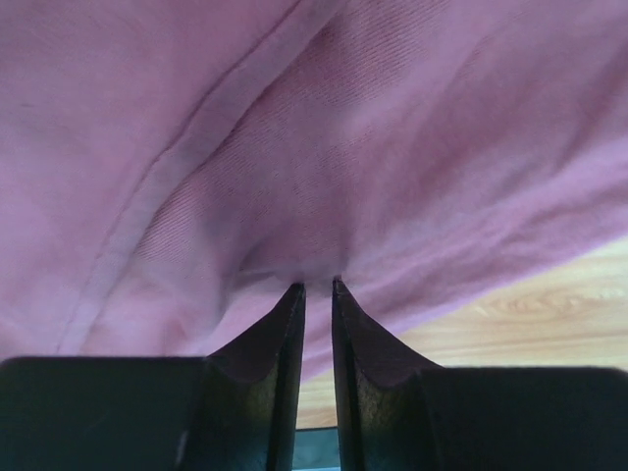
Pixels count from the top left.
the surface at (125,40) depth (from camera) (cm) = 8
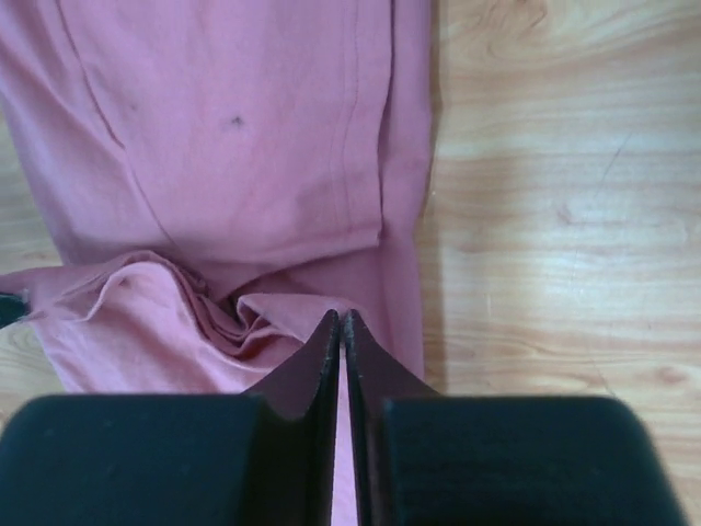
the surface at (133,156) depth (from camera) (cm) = 22
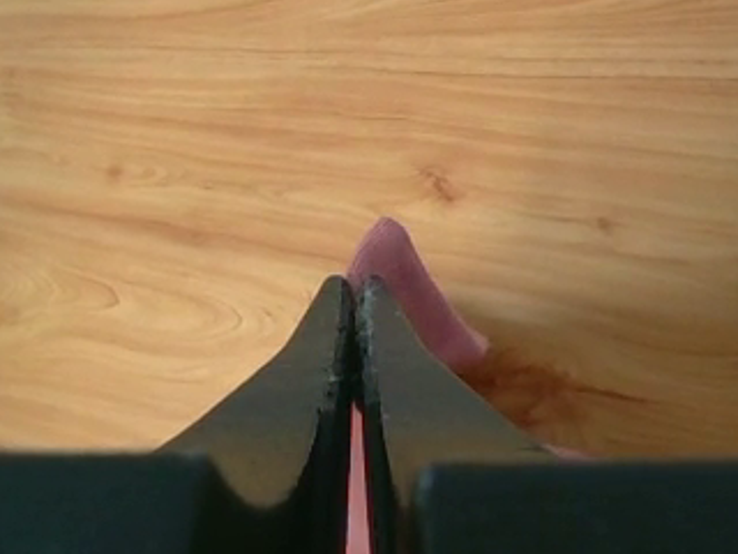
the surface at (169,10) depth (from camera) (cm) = 37
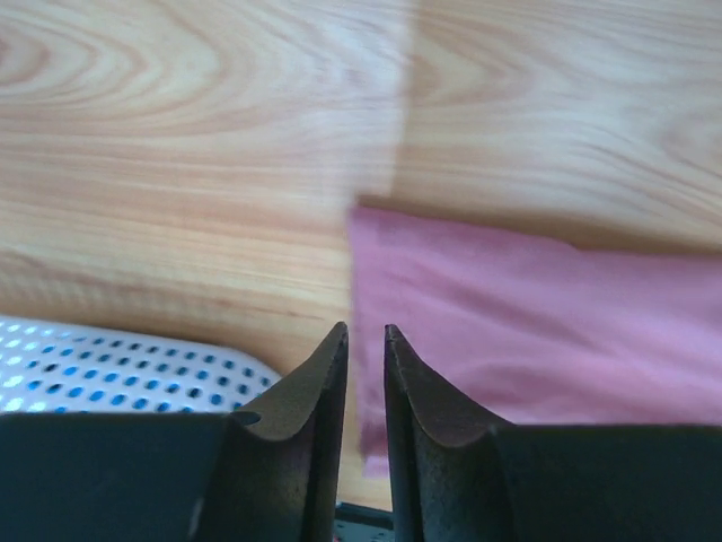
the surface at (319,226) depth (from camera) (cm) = 19
